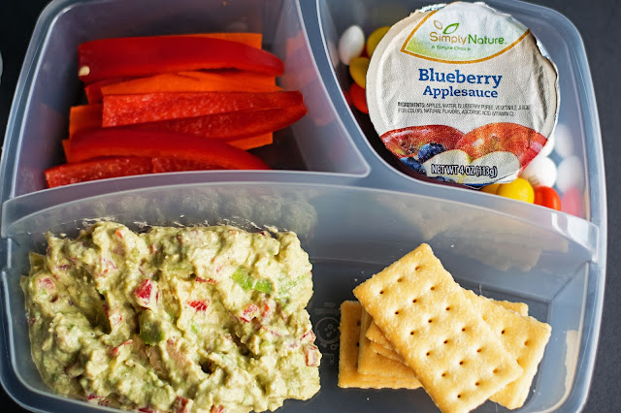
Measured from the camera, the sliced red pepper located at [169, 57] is 39 centimeters away.
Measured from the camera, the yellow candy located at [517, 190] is 39 centimeters away.
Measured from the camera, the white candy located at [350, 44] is 40 centimeters away.
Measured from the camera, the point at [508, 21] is 39 centimeters away.
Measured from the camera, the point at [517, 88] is 38 centimeters away.
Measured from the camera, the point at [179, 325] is 35 centimeters away.
